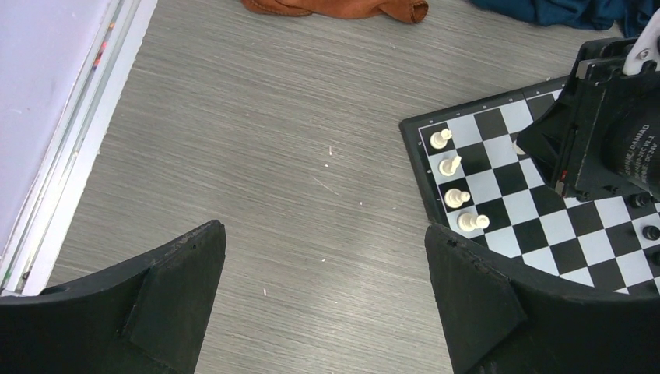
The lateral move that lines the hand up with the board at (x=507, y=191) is 7.6 in to the right.
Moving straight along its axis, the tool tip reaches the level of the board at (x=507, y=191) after 5.7 in.
